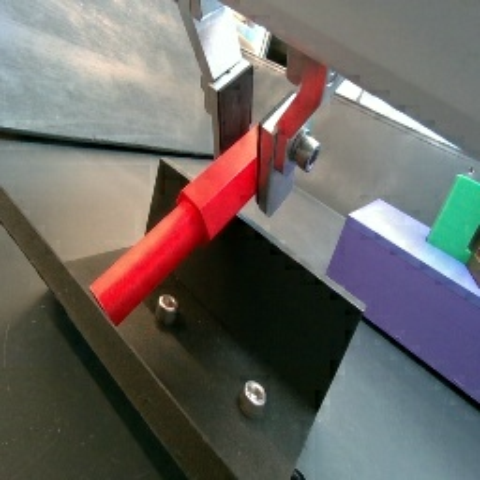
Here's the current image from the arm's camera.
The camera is 4 in above the table.
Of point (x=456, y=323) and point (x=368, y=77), point (x=368, y=77) is higher.
